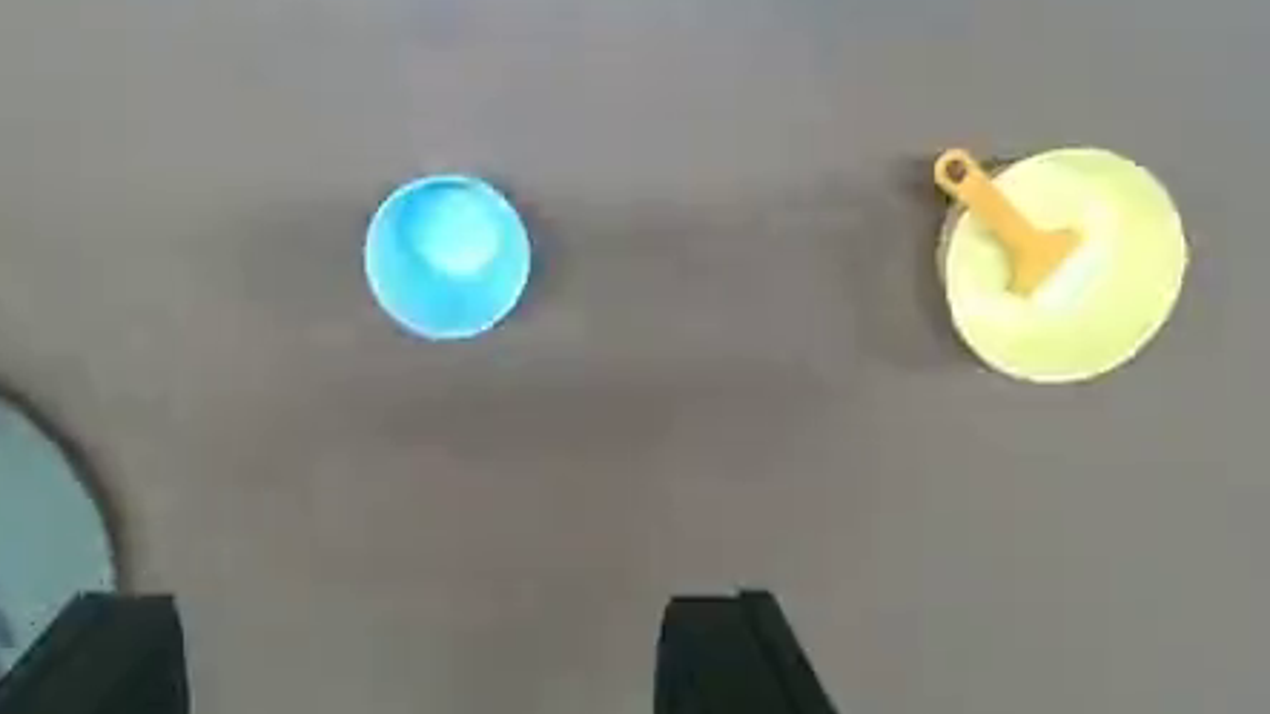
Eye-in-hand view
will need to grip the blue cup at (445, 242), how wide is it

A grasp on the blue cup at (445, 242) requires a jaw opening of about 82 millimeters.

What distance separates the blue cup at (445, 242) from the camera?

The distance between the lens and the blue cup at (445, 242) is 593 millimeters.

